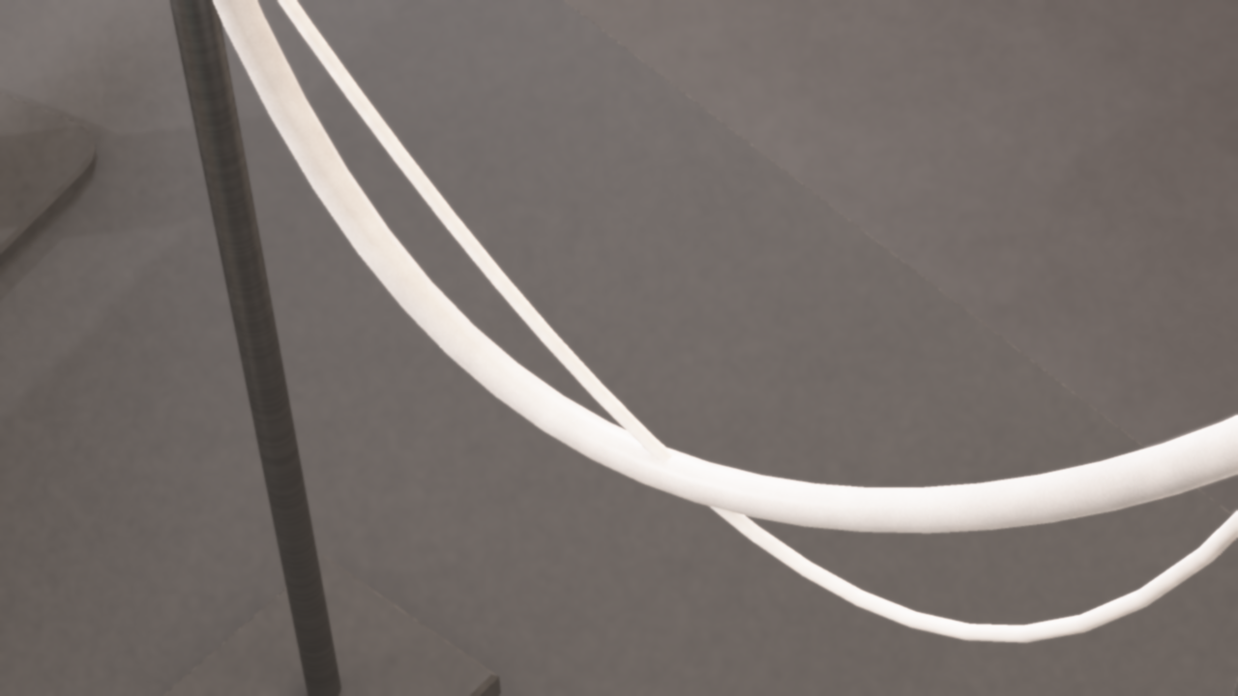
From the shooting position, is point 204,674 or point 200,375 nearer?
point 204,674

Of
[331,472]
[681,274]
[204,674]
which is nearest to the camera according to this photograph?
[204,674]

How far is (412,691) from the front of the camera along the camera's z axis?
0.947 meters

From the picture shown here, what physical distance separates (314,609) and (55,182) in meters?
0.334

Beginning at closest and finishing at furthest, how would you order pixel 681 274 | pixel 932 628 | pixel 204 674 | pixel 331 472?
pixel 932 628 → pixel 204 674 → pixel 331 472 → pixel 681 274

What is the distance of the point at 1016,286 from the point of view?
2011mm

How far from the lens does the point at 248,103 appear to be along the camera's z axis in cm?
119.8

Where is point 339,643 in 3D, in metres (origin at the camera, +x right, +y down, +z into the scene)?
(-0.107, 0.113, 0.963)

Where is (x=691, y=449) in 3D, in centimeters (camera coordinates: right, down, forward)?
(3.0, 4.2, 104.4)

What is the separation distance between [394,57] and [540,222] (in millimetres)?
137

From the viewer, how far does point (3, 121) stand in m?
1.179

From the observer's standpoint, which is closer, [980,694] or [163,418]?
[980,694]

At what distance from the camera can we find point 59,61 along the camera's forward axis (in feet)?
4.010

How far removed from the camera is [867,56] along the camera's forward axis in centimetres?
220.6

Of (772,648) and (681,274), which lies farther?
(681,274)

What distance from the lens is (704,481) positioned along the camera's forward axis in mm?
668

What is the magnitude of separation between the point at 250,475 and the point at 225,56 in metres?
0.352

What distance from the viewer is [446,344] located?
71.4 centimetres

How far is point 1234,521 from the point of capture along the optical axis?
1.761ft

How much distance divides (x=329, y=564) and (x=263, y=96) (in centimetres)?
32.9

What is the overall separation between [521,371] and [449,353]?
22 mm

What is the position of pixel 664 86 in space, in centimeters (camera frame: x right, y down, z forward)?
(2.2, -12.5, 119.9)

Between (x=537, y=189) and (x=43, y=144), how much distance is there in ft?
0.759
